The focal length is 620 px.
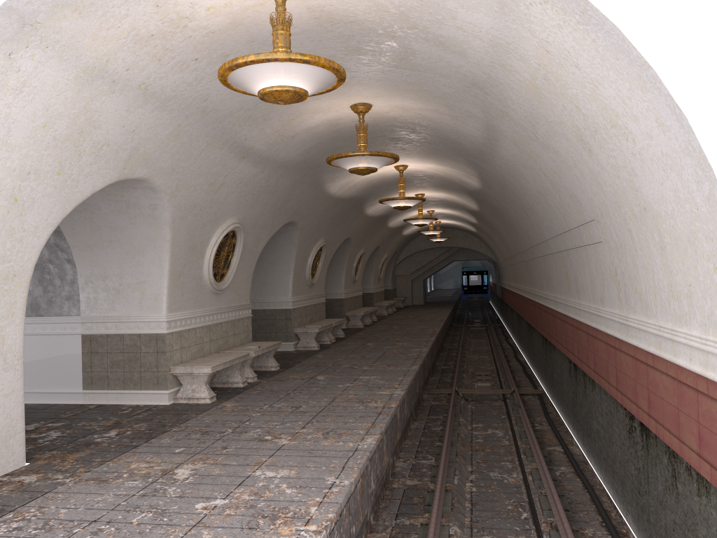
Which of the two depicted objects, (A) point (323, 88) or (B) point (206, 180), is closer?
(A) point (323, 88)

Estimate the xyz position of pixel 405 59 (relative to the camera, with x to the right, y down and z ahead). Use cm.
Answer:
(49, -218, 647)

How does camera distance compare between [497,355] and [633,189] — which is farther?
[497,355]

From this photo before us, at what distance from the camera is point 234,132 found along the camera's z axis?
310 inches

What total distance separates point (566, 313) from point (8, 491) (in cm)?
768

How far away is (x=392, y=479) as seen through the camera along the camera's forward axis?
8.20 metres

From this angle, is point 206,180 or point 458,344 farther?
point 458,344

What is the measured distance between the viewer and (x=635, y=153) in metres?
4.31

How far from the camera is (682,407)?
4431 mm

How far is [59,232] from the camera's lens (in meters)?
8.43

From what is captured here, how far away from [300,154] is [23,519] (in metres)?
6.86

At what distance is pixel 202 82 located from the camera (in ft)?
20.8

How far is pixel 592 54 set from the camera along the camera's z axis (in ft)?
12.7

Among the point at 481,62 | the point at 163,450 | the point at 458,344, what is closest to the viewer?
the point at 481,62

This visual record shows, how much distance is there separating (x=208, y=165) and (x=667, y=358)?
5.87 m

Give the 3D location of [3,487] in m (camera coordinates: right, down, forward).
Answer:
(-2.96, 1.82, 5.16)

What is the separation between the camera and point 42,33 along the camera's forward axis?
4.46 metres

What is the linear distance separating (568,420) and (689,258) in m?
7.27

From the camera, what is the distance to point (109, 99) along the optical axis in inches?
221

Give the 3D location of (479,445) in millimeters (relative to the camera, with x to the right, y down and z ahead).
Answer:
(1974, 2879, 10151)

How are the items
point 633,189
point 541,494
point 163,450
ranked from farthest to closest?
point 541,494, point 163,450, point 633,189

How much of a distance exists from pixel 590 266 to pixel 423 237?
82.3 feet

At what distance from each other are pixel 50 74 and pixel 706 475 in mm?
5522
